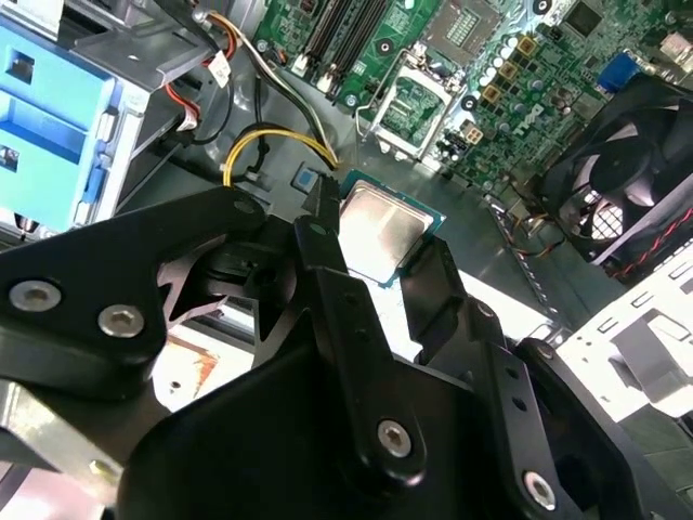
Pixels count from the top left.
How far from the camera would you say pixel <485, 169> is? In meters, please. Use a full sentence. The z-distance from the camera to pixel <485, 169> is 0.344 m.
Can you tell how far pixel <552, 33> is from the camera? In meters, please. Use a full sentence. The estimated depth of pixel <552, 33> from the camera is 0.283 m.
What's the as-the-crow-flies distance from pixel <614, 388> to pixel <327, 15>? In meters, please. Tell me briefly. Straight-line distance, pixel <614, 388> to pixel <327, 15>: 0.527 m.
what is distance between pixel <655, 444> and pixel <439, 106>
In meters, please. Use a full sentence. A string stretched from pixel <655, 444> to pixel <439, 106> would measure 2.424 m.
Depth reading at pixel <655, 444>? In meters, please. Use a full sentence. Pixel <655, 444> is at a depth of 2.017 m.
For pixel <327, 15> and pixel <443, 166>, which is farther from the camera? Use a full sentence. Of pixel <327, 15> and pixel <443, 166>, the one sitting further away is pixel <443, 166>.
